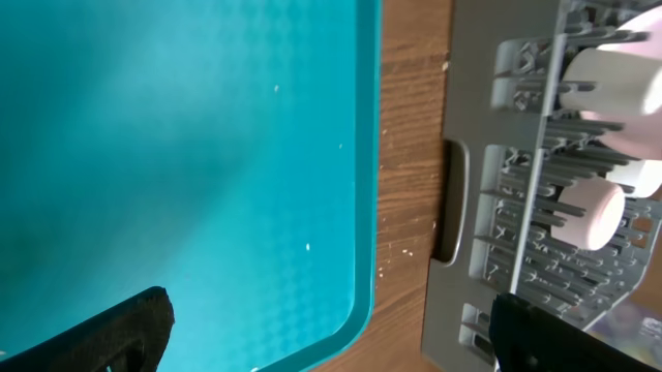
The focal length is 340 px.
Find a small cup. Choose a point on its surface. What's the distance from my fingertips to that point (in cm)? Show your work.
Where the fingertips would meet: pixel (328, 305), depth ≈ 9.5 cm
Small cup: pixel (624, 73), depth ≈ 38.3 cm
Forward = object depth - fingertip depth = 38.3 - 9.5 = 28.8 cm
Right of the fingertips ≈ 33.7 cm
Down from the fingertips ≈ -16.4 cm
Total distance = sqrt(forward^2 + right^2 + down^2) = sqrt(28.8^2 + 33.7^2 + (-16.4)^2) = 47.3 cm
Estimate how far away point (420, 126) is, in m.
0.353
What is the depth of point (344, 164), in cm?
30.8
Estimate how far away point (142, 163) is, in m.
0.219
